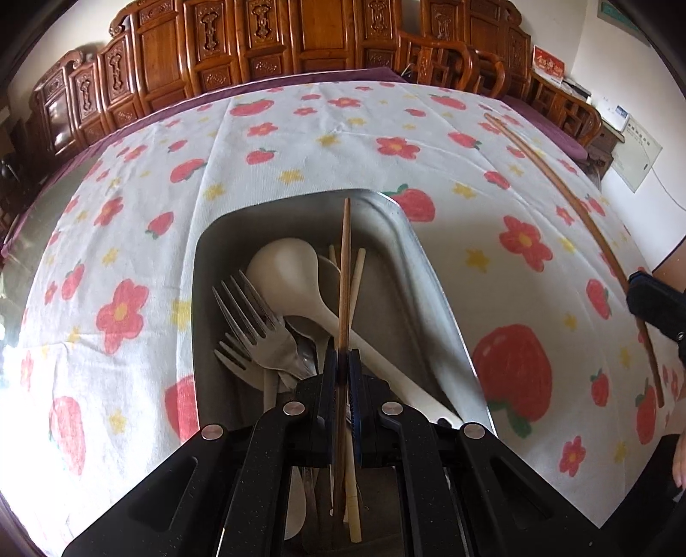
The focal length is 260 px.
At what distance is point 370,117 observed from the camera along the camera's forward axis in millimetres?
326

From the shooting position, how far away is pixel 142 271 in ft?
0.619

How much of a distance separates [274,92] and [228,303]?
0.479 meters

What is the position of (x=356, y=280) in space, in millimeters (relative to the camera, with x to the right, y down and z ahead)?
(10, -7, 181)

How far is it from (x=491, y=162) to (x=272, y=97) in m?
0.395

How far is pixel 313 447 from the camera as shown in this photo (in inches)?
2.67

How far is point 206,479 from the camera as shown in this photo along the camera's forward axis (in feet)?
0.152

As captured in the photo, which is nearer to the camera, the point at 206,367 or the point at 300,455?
the point at 300,455

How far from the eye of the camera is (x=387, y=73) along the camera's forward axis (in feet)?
2.585

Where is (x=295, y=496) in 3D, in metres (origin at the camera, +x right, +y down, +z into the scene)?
(-0.024, 0.106, 0.104)

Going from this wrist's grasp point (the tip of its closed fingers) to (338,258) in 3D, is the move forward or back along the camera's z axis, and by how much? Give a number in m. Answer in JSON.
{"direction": "forward", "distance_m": 0.061}

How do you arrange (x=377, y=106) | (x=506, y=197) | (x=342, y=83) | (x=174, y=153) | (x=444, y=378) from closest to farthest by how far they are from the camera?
(x=444, y=378) < (x=506, y=197) < (x=174, y=153) < (x=377, y=106) < (x=342, y=83)

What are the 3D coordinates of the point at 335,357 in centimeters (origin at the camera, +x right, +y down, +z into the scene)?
(-0.3, 2.9, 11.4)

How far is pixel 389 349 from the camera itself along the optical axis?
0.532 ft

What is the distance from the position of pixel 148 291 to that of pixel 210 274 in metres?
0.098

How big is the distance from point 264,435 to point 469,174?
0.317m

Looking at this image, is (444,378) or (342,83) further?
(342,83)

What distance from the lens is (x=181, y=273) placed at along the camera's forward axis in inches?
7.40

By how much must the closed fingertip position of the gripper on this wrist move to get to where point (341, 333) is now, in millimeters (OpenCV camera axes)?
(0, -14, 1)

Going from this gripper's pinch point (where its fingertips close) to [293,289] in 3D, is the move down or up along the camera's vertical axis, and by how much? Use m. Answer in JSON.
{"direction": "up", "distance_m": 0.036}

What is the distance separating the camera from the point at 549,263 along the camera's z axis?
203 millimetres

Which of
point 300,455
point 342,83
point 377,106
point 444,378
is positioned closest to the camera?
point 300,455

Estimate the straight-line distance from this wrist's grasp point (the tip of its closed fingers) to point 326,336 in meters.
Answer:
0.025

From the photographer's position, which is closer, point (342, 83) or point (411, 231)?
point (411, 231)

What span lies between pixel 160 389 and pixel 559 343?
310mm

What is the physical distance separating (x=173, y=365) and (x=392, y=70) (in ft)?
4.242

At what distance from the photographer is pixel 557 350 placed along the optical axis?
0.160 m
